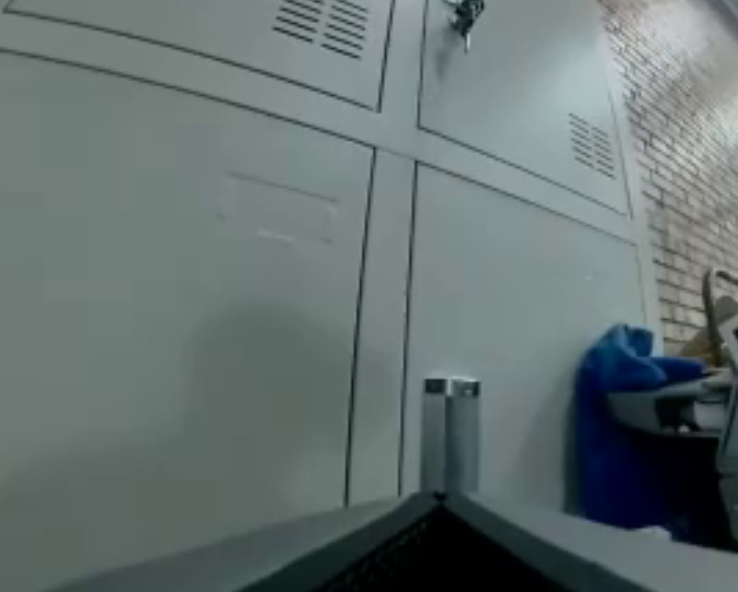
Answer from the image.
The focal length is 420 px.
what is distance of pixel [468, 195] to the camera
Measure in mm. 298 millimetres
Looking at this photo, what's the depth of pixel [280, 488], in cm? 20.6 centimetres
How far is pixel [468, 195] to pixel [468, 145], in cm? 4.6 centimetres
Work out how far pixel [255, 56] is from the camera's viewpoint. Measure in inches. 10.1 inches
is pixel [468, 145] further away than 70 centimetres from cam no
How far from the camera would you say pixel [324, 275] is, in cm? 24.2 centimetres
